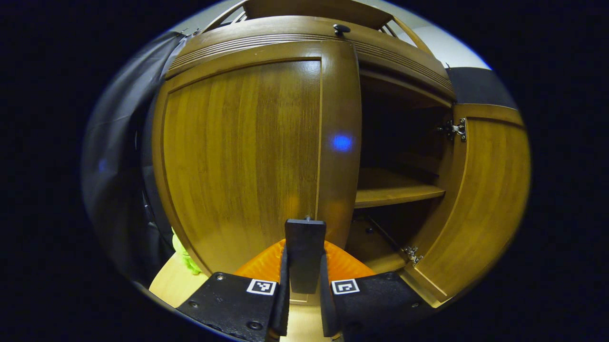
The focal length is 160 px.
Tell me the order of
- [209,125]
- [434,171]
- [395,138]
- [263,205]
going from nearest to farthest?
1. [209,125]
2. [263,205]
3. [434,171]
4. [395,138]

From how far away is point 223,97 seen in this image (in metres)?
0.112

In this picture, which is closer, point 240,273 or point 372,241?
point 240,273

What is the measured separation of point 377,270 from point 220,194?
42.7 cm

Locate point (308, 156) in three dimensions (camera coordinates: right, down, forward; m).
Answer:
(0.003, -0.017, 0.133)

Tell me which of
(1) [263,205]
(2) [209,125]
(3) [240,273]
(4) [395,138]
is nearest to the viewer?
(3) [240,273]

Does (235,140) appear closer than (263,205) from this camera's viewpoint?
Yes

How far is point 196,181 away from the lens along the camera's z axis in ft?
0.451

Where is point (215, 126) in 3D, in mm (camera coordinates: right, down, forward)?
(-83, -50, 119)

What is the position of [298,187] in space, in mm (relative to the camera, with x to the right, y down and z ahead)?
(-6, 16, 144)

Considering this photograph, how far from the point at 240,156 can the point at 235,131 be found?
2.7 cm

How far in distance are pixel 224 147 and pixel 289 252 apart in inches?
4.73

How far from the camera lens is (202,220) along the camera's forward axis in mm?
155

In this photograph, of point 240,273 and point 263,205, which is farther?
point 263,205

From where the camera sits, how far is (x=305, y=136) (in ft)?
0.414

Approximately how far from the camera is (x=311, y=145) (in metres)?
0.129

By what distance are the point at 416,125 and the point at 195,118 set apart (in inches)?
17.13

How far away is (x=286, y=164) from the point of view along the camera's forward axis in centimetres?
13.6

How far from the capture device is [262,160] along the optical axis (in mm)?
134

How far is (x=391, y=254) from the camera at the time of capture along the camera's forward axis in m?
0.344

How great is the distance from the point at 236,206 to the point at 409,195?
24.8 cm

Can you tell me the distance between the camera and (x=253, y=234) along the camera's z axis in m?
0.162

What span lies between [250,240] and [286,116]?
0.167 metres
